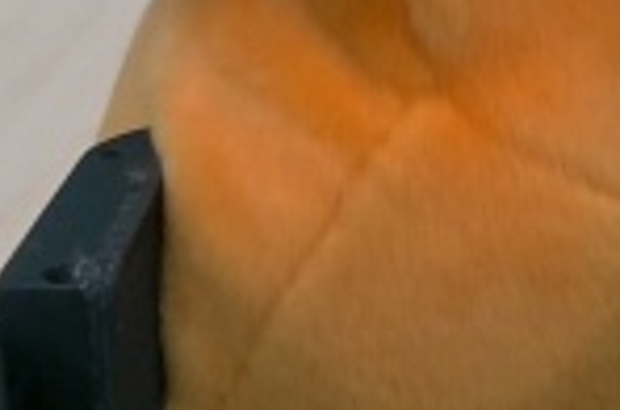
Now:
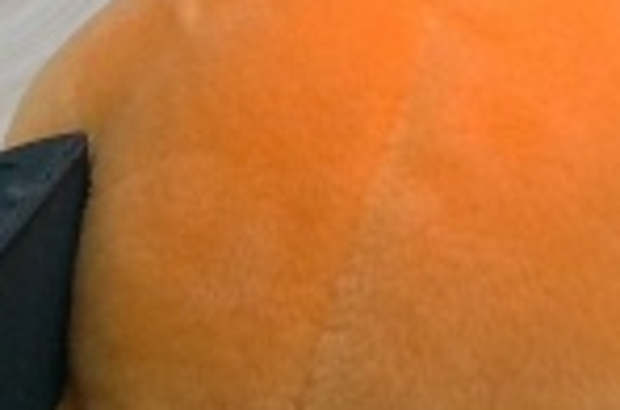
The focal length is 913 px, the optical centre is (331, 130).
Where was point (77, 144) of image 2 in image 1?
on the gripper
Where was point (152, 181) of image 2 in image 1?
moved
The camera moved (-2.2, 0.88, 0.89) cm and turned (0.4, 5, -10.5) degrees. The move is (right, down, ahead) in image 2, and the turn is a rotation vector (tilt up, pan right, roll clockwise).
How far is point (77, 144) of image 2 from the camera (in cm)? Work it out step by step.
Same point in image 1: it moves with the camera, so can't triangulate
Estimated depth ≈ 8.9 cm
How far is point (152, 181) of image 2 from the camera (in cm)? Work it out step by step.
Same point in image 1: it moved, so can't triangulate
Estimated depth ≈ 8.2 cm
